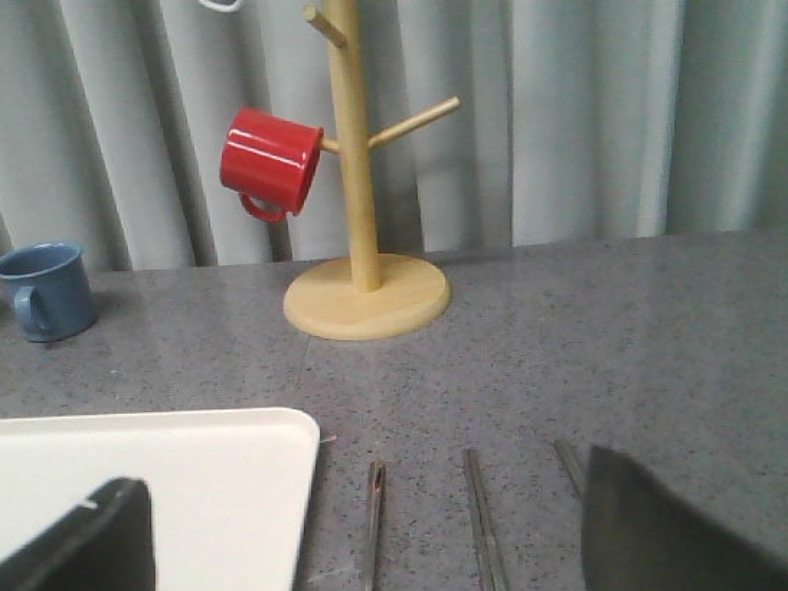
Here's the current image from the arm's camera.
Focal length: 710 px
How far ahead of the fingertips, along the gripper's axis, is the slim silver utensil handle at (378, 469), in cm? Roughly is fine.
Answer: Around 28 centimetres forward.
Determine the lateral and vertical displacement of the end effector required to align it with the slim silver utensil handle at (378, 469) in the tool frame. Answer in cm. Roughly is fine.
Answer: Move 1 centimetre right and 16 centimetres down.
